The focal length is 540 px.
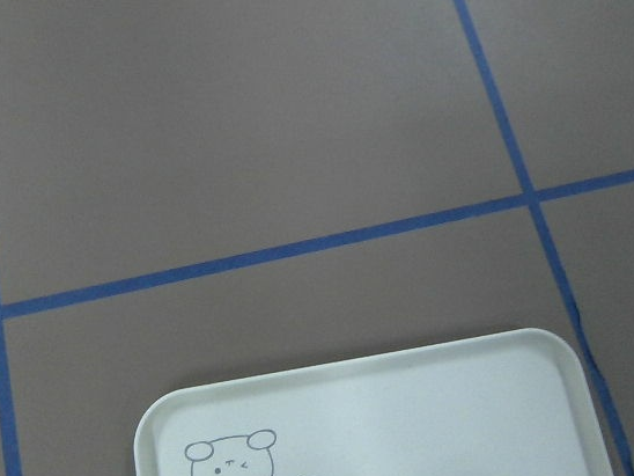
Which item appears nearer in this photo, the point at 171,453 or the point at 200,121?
the point at 171,453

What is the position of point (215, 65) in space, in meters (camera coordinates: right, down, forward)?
(-0.080, -0.137, 0.427)

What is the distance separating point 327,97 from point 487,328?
8.45 inches

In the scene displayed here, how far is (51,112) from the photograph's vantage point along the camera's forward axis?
1.325ft

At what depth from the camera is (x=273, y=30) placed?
0.440m

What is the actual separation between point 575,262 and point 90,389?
0.363 m

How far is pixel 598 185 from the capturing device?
432 millimetres

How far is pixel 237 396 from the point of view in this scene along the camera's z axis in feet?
1.194

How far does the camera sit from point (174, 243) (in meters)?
0.388

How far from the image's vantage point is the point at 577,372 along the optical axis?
0.380m

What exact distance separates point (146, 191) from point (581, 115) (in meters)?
0.353

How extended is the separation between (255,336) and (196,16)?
10.29 inches

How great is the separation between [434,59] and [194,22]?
19.8cm

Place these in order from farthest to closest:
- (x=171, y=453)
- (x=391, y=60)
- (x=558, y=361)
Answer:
(x=391, y=60)
(x=558, y=361)
(x=171, y=453)

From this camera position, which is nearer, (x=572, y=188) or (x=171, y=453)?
(x=171, y=453)

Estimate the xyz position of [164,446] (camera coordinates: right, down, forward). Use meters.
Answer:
(-0.100, 0.137, 0.351)

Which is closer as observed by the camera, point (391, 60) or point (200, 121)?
point (200, 121)

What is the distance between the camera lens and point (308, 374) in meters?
0.371

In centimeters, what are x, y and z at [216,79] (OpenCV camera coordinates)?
(-7.9, -12.5, 42.5)

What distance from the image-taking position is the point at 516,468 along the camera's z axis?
0.370 metres

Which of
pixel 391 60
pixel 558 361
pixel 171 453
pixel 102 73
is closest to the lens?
pixel 171 453

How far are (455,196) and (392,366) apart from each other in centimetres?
13.9

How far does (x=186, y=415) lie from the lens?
0.358 meters
